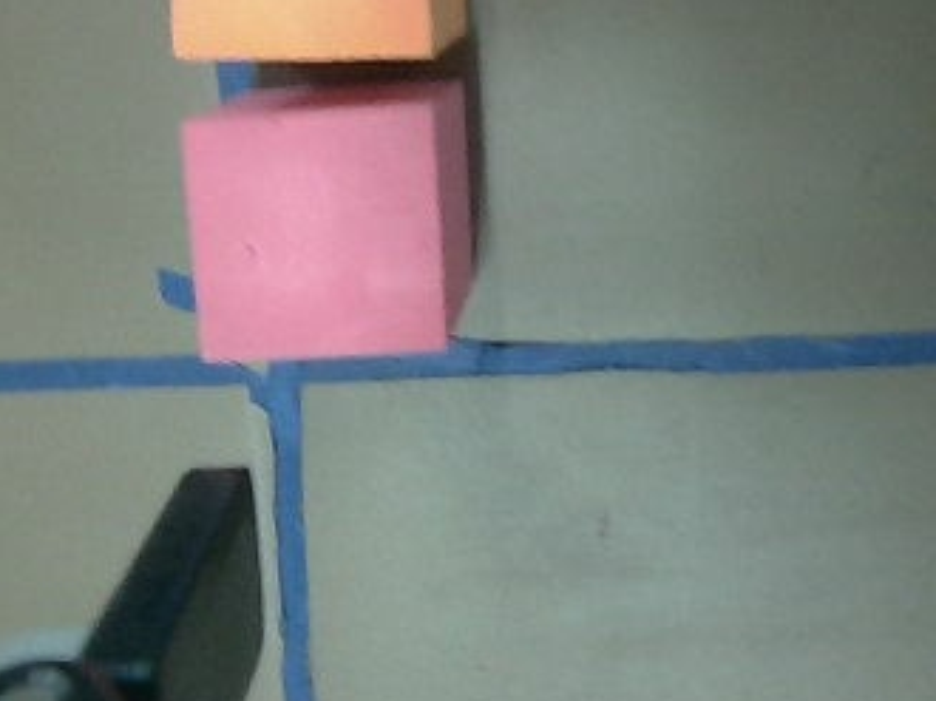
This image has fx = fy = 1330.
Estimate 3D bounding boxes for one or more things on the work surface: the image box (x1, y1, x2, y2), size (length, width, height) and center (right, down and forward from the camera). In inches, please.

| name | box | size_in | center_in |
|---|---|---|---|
| pink cube | [182, 79, 471, 360] | [2.4, 2.4, 2.3] | [-1.2, -1.5, 13.1] |

